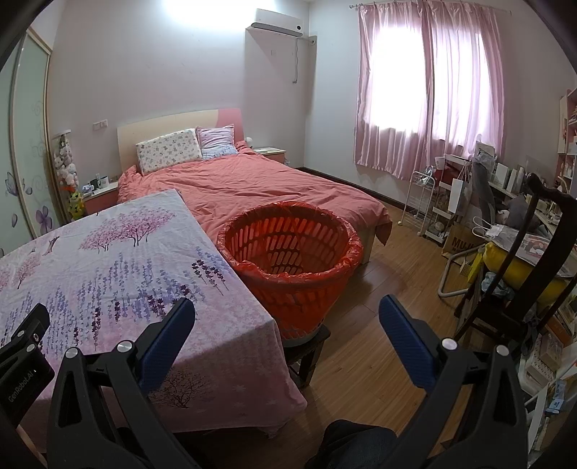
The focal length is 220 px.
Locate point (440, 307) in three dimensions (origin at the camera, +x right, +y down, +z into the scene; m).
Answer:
(0.946, 0.451, 1.095)

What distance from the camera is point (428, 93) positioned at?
154.9cm

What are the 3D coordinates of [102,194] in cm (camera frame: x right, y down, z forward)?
(-173.6, -37.8, 150.4)

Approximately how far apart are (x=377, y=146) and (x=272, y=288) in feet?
8.26

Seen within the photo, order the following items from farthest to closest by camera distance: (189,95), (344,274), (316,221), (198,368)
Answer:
(189,95)
(316,221)
(344,274)
(198,368)

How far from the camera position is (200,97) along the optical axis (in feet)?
6.65

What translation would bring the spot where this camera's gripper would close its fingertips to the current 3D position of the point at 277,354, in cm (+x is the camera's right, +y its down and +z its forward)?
(-1.5, 11.4, 12.3)

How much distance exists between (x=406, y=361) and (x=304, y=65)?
3610 mm

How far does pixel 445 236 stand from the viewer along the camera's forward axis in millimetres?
1667

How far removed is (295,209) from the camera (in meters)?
0.53

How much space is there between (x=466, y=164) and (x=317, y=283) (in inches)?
72.96

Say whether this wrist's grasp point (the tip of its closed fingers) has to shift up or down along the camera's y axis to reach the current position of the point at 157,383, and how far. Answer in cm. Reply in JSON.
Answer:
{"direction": "down", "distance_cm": 2.0}

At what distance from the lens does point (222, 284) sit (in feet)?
0.94

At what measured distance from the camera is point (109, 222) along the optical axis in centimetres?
43.0

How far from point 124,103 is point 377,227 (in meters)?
2.62

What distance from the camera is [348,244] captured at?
0.40 meters

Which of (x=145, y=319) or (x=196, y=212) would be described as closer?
(x=145, y=319)

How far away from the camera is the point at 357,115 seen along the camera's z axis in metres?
2.31

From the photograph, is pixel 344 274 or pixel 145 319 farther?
pixel 344 274

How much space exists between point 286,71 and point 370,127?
4.749ft

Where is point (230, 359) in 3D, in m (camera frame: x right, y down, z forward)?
(-0.065, 0.139, 0.214)

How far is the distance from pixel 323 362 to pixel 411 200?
2.04 metres

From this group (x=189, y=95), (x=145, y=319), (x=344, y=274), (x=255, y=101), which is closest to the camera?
(x=145, y=319)

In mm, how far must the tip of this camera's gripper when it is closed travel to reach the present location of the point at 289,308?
216

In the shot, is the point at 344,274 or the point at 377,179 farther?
the point at 377,179

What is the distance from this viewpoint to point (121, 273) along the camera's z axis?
0.28 meters

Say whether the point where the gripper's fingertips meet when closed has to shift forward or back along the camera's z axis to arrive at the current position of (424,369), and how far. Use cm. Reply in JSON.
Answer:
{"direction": "back", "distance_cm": 7.0}
